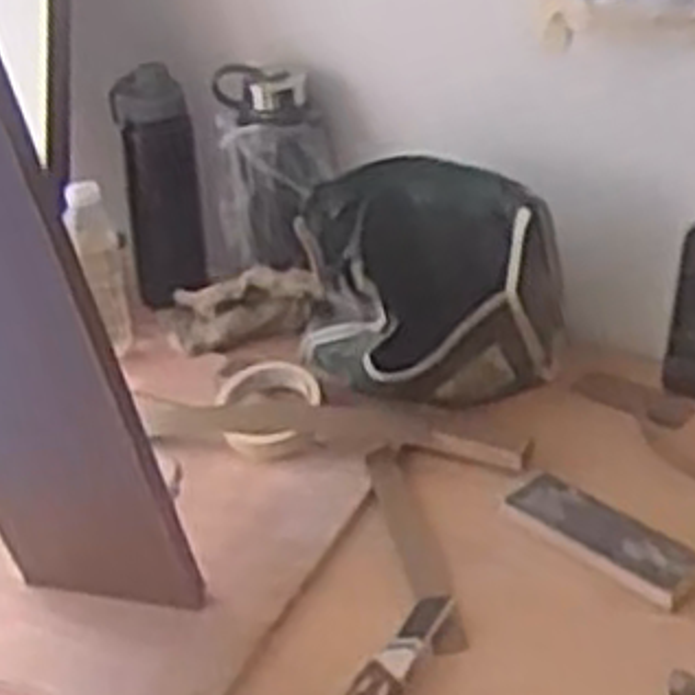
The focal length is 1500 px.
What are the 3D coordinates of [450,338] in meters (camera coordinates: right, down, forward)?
(0.094, -0.008, 1.381)

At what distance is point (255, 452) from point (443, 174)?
309 millimetres

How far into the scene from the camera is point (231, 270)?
5.209 ft

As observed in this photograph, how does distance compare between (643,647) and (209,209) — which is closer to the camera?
(643,647)

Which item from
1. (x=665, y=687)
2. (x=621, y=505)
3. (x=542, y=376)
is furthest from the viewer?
(x=542, y=376)

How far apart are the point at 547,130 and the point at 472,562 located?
42.8 cm

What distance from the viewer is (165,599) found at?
3.982 feet

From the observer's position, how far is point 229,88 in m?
1.52

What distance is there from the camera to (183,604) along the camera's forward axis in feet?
3.98

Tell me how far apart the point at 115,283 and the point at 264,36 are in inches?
17.03

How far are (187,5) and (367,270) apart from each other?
0.58 meters

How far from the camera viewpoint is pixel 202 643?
120.3 centimetres

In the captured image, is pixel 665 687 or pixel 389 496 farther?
pixel 389 496

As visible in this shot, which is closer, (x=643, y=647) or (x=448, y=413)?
(x=643, y=647)

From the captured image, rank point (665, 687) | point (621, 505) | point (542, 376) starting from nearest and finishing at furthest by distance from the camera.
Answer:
point (665, 687), point (621, 505), point (542, 376)

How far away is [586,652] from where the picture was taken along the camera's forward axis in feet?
3.86

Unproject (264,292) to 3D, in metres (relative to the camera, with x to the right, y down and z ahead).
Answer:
(-0.086, -0.057, 1.550)

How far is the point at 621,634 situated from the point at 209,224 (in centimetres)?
63.4

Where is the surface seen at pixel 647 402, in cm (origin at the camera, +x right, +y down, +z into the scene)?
(28.2, 5.1, 142.5)

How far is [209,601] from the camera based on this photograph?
121.9 cm

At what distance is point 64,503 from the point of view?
1.11m

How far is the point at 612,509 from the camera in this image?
1285mm

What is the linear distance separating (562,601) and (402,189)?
410 mm
